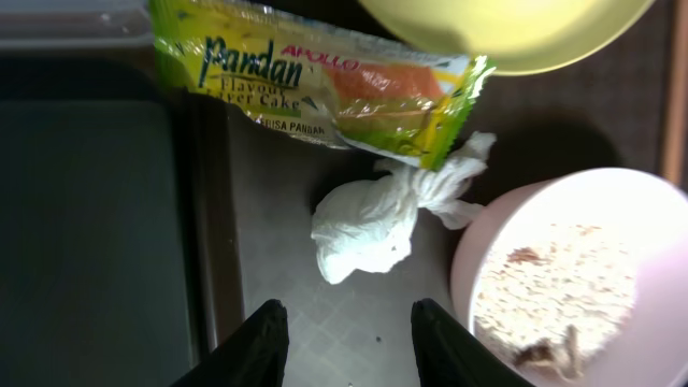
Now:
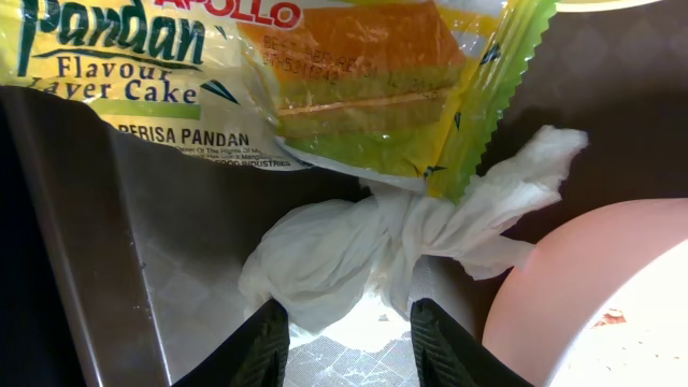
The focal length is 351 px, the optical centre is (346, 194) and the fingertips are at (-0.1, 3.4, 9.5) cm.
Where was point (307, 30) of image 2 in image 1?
[360, 73]
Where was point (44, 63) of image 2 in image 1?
[213, 81]
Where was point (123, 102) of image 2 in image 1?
[258, 106]
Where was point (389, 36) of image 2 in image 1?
[404, 80]
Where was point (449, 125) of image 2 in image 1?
[433, 129]
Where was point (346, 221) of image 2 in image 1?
[379, 184]
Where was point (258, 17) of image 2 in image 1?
[335, 64]
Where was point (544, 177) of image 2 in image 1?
[477, 156]
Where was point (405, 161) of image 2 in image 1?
[408, 147]
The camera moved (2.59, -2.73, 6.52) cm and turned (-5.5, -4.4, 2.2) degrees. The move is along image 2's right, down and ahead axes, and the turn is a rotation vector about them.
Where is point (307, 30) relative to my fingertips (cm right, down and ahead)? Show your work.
Match in image 1: (360, 73)
Lens distortion: small
Corrected for the turn = (360, 73) rotated by (5.5, 4.4, -2.2) degrees = (383, 32)
Shift in x = 383 - 307 = 76 px
Pixels from centre = 383 - 346 = 37 px
Depth = (focal length * move right - pixels from centre * move ahead) / shift = (351 * 2.59 - 37 * 6.52) / 76 = (909.09 - 241.24) / 76 = 667.85 / 76 = 8.8 cm
Right of the camera = (x - centre x) * depth / focal length = (307 - 346) * 8.8 / 351 = -1.0 cm
Down from the camera = (y - centre y) * depth / focal length = (30 - 194) * 8.8 / 351 = -4.1 cm
From the fingertips = (right, down, depth) - fingertips = (-1.0, -4.1, 8.8) - (-0.1, 3.4, 9.5) = (-0.9, -7.5, -0.7) cm
Would closing now pinch that exact spot? no
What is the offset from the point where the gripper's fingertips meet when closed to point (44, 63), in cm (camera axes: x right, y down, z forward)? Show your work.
Match in image 1: (213, 81)
Lens distortion: small
Corrected for the turn = (213, 81) rotated by (5.5, 4.4, -2.2) degrees = (234, 51)
Shift in x = 234 - 44 = 190 px
Pixels from centre = 234 - 346 = -112 px
Depth = (focal length * move right - pixels from centre * move ahead) / shift = (351 * 2.59 - (-112) * 6.52) / 190 = (909.09 - (-730.24)) / 190 = 1639.33 / 190 = 8.6 cm
Right of the camera = (x - centre x) * depth / focal length = (44 - 346) * 8.6 / 351 = -7.4 cm
Down from the camera = (y - centre y) * depth / focal length = (63 - 194) * 8.6 / 351 = -3.2 cm
From the fingertips = (right, down, depth) - fingertips = (-7.4, -3.2, 8.6) - (-0.1, 3.4, 9.5) = (-7.3, -6.6, -0.9) cm
Would closing now pinch that exact spot? no
